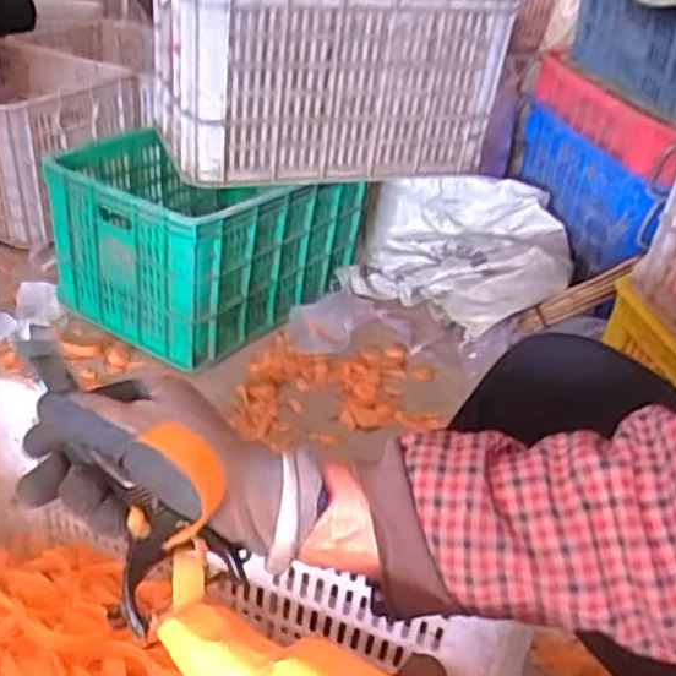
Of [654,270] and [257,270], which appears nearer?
[654,270]

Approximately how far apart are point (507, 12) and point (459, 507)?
1038 millimetres

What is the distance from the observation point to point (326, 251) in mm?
1383

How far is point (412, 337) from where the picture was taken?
134.7cm

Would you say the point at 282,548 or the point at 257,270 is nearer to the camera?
the point at 282,548

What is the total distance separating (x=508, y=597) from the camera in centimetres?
34.1

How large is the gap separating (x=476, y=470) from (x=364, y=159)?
95.0cm

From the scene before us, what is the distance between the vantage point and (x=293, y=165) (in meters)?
1.211

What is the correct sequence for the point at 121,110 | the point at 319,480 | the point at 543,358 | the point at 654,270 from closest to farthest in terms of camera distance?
the point at 319,480 < the point at 543,358 < the point at 654,270 < the point at 121,110

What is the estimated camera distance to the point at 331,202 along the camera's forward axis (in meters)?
1.339

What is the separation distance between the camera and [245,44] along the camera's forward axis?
42.53 inches

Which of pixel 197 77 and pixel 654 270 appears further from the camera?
pixel 197 77

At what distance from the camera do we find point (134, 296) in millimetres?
1193

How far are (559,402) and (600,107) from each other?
3.444 feet

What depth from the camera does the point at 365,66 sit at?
3.805 feet

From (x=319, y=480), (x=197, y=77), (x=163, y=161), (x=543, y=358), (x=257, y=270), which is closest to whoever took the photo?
(x=319, y=480)

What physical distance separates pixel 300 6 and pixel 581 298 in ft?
2.055

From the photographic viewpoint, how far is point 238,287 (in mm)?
1209

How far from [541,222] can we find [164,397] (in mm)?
1256

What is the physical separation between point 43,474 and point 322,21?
90.6cm

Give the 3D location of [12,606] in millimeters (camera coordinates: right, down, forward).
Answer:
(-270, 223, 591)

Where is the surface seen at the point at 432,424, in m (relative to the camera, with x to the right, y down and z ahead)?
(0.141, 0.136, 1.184)

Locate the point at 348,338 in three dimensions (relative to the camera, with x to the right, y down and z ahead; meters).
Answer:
(0.013, 0.005, 1.314)
